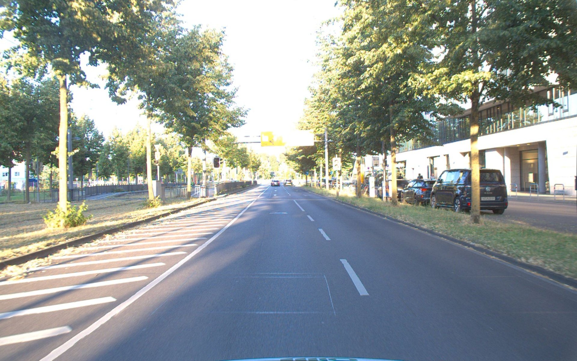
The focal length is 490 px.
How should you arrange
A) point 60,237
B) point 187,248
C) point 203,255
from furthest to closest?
point 60,237
point 187,248
point 203,255

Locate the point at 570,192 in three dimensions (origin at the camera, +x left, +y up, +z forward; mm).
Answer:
(-17877, -892, 31285)

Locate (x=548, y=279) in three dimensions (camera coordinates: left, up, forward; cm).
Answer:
(-380, -145, 723)

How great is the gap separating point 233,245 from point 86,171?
233 ft

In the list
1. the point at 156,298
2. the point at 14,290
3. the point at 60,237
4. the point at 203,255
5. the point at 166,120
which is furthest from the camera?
the point at 166,120

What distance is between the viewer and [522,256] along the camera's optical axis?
8.68 metres

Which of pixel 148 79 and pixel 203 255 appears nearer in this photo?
pixel 203 255

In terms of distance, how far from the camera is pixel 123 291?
21.5 ft

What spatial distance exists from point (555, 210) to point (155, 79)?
16562 mm

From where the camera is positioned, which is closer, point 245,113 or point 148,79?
point 148,79

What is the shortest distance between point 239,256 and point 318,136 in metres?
55.6

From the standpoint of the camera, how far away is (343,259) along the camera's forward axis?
9089 millimetres

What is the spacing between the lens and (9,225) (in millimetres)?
15779

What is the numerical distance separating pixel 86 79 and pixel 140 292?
9.01 m

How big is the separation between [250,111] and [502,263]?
26762mm

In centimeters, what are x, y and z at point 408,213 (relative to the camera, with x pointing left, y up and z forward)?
(-430, -128, 1812)

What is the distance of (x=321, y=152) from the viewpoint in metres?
64.4

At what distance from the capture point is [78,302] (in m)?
6.00

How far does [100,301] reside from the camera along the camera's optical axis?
19.9ft

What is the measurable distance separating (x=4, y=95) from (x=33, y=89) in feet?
7.55

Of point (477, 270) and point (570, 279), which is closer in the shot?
point (570, 279)

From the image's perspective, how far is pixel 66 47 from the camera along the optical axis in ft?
38.4

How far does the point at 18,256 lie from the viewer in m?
8.90
